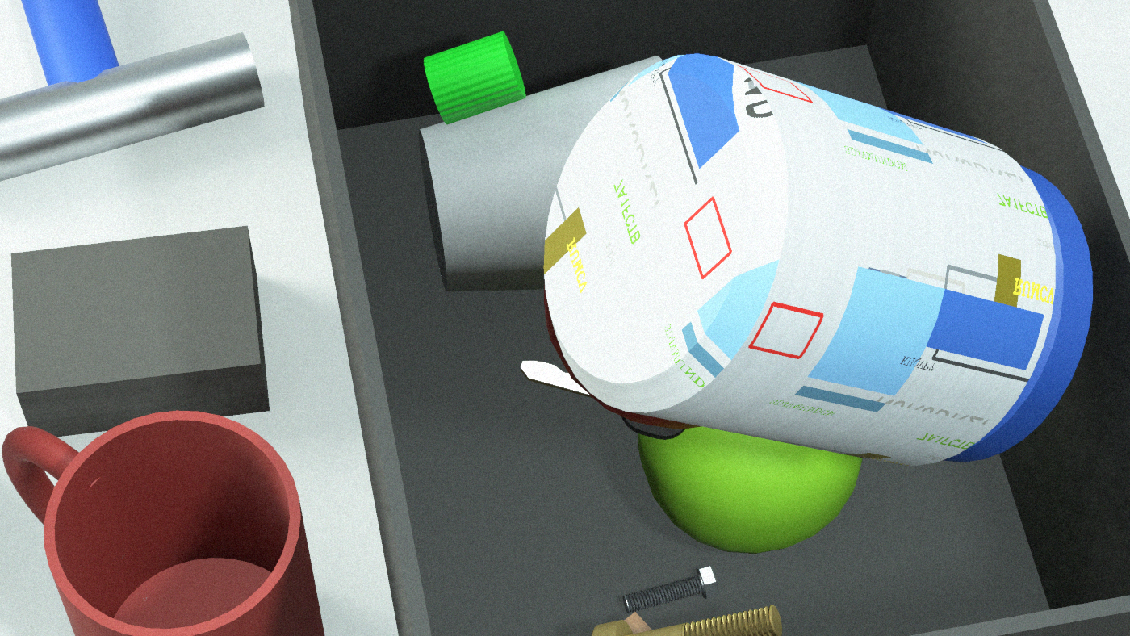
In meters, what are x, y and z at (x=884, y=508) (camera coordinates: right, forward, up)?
(0.099, 0.825, -0.059)

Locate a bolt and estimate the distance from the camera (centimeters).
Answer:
[675, 591], 80.4 centimeters

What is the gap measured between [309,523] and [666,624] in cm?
11.6

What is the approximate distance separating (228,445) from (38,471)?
0.070 metres

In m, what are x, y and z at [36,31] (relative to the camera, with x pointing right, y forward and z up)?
(-0.180, 0.904, 0.098)

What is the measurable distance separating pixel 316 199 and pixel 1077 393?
10.99 inches

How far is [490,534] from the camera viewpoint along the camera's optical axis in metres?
0.821

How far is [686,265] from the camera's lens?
608 millimetres

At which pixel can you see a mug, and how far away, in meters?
[170,529], 0.795 meters

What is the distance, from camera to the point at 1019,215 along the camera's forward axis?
2.119 feet

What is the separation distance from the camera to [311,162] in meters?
0.899

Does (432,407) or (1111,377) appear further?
(432,407)

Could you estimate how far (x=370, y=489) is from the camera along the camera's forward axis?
0.833 metres

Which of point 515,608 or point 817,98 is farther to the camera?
point 515,608

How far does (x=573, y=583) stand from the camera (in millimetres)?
812

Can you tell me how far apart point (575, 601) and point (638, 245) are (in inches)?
8.40

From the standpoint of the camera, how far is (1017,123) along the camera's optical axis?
29.67 inches

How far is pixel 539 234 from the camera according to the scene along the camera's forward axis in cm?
81.6

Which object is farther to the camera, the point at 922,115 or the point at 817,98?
the point at 922,115
